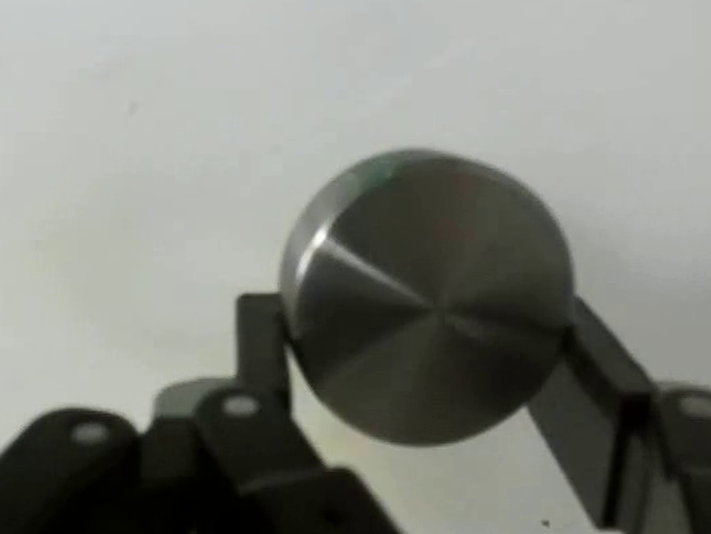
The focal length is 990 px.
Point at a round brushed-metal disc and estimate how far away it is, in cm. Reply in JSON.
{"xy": [424, 279], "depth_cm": 15.2}
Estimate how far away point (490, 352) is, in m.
0.155
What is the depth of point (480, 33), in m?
0.211
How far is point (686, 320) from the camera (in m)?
0.242
